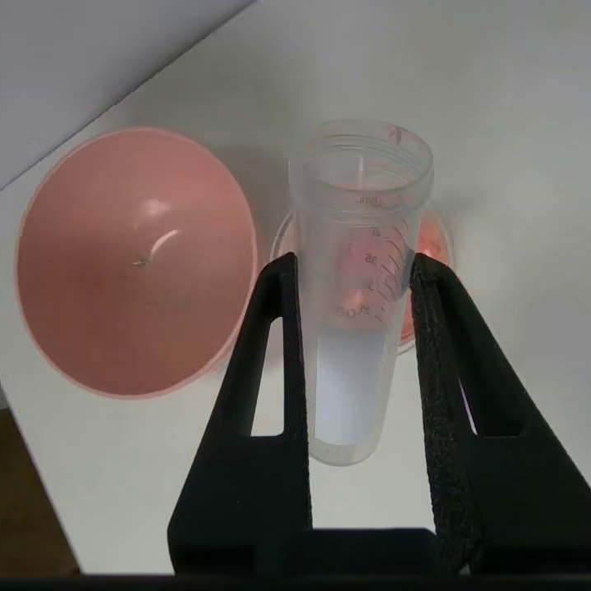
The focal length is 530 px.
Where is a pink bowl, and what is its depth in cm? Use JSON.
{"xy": [139, 240], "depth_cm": 35.8}
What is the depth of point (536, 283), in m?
0.311
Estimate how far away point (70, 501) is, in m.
0.383
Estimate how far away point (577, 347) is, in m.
0.303
